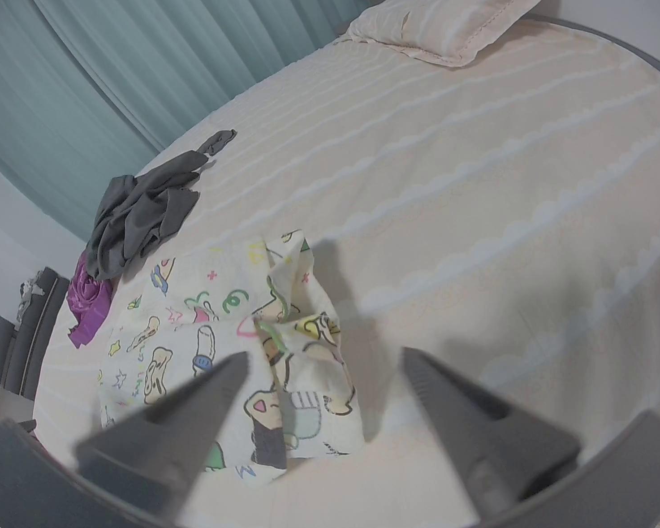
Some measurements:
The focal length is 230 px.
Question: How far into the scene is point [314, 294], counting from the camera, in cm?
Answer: 16.6

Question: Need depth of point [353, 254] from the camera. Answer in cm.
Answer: 19.4

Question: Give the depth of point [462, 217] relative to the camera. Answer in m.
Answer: 0.168

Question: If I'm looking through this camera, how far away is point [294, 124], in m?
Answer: 0.381

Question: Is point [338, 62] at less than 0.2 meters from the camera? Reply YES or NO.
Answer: NO

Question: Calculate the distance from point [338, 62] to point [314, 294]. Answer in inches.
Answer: 26.7

